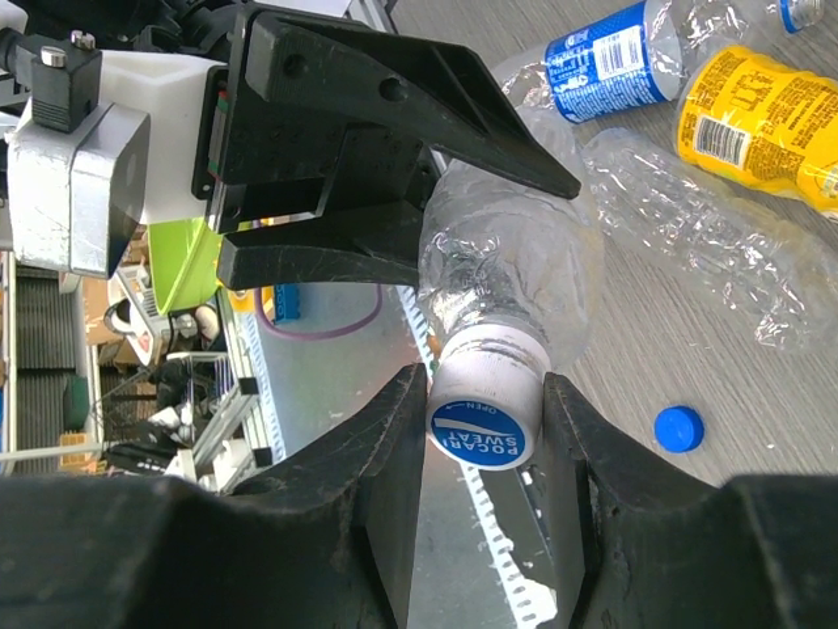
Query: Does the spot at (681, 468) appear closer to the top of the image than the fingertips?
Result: No.
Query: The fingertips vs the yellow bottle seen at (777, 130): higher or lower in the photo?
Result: Lower.
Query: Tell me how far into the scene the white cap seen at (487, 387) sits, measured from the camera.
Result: About 14.0 cm.
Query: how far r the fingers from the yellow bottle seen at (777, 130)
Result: About 21.4 cm.
